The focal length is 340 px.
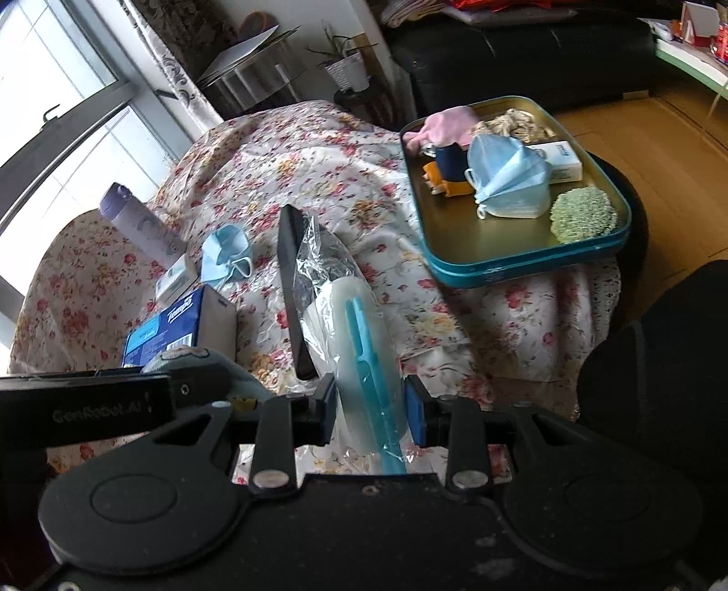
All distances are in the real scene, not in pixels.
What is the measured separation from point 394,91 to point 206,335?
46.71 inches

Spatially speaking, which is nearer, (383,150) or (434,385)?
(434,385)

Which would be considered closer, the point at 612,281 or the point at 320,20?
the point at 612,281

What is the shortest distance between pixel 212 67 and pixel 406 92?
2.109 ft

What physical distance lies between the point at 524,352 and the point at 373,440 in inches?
8.56

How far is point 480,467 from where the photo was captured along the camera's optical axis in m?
0.064

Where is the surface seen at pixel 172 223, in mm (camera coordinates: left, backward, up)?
(370, -544, 141)

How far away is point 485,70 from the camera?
785mm

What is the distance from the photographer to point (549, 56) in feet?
2.384

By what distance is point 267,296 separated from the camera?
351mm

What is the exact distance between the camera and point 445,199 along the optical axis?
35.0cm

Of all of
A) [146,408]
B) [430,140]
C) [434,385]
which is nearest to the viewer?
[146,408]

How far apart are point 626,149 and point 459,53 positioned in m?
0.573

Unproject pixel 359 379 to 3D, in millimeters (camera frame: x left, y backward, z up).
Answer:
(5, -133, -32)

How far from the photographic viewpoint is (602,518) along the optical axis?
0.135 feet

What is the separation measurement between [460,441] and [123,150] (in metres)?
3.201

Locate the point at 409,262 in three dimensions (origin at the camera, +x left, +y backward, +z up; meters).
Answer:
(-0.036, -0.317, 0.035)

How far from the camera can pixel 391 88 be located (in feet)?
3.626

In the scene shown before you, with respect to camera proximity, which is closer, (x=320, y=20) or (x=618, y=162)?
(x=618, y=162)

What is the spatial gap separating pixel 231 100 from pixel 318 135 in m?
0.525

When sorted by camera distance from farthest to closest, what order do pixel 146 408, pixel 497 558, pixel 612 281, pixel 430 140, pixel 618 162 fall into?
1. pixel 618 162
2. pixel 430 140
3. pixel 612 281
4. pixel 146 408
5. pixel 497 558

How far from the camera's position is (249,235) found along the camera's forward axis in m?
0.442

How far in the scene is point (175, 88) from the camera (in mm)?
807
